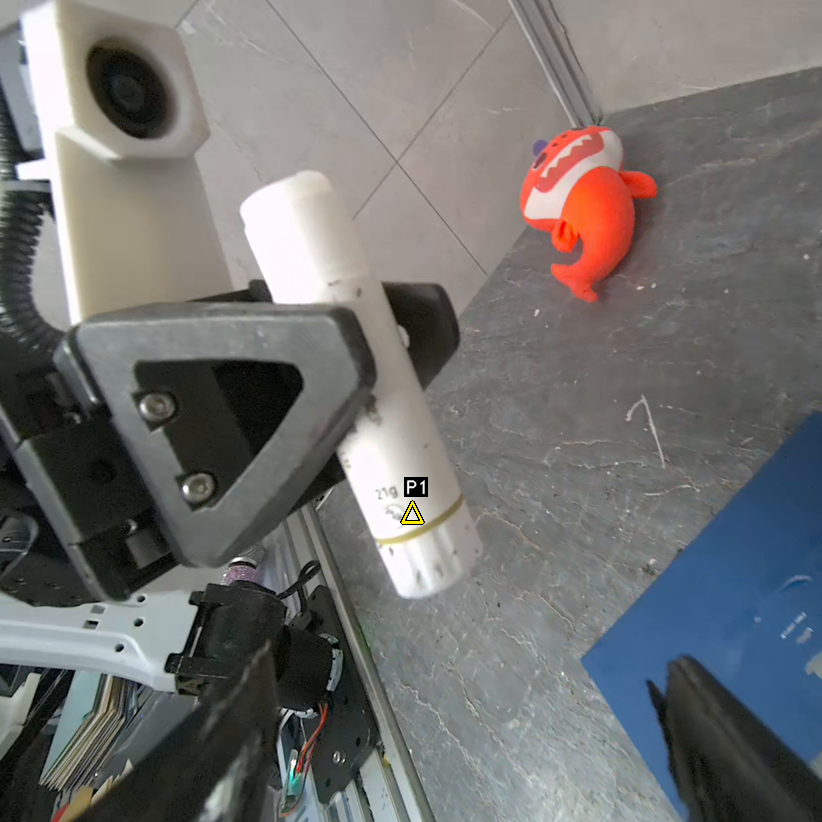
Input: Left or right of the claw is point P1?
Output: Left.
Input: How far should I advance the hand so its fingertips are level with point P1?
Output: 2.4 centimetres.
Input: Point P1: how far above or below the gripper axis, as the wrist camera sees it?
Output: Up: 2.0 centimetres.
